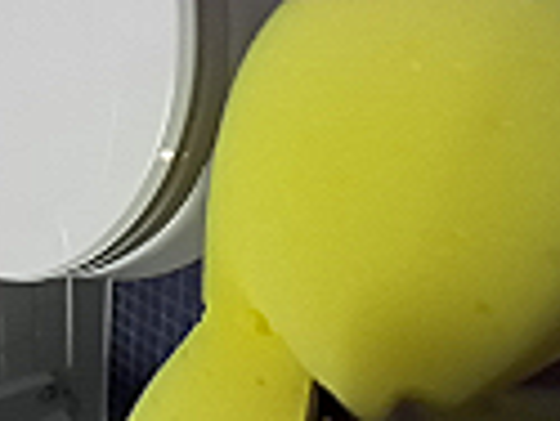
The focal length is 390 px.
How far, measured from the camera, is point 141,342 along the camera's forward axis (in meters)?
1.036

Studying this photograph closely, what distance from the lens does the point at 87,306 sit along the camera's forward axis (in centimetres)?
105.2

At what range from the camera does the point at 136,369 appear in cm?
106.8

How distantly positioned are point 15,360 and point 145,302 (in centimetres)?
31.9

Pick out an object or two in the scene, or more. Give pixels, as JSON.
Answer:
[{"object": "sponge", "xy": [436, 203]}]

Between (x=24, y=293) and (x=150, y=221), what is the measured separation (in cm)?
86.9

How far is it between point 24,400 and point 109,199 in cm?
101.7

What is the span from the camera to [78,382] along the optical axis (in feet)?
3.599

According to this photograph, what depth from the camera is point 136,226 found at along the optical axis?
0.223 metres

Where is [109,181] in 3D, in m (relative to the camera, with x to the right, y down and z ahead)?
(-0.093, -0.016, 0.214)

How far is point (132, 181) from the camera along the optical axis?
209 millimetres

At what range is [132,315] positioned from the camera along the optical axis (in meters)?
1.044

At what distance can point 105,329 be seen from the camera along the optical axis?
111.8 cm

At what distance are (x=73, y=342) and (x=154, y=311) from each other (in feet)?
0.871

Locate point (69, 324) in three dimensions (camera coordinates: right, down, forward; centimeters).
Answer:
(-54.9, 29.8, 102.0)
